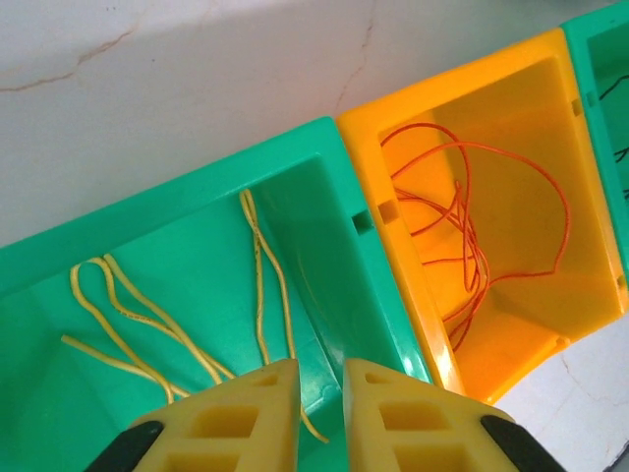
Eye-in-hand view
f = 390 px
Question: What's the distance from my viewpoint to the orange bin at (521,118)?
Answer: 18.4 cm.

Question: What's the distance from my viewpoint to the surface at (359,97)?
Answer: 20.9 cm.

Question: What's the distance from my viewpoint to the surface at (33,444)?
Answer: 10.1 cm.

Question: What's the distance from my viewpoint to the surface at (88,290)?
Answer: 15.6 cm.

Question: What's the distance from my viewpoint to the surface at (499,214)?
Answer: 22.2 cm.

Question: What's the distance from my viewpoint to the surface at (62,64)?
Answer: 15.1 cm.

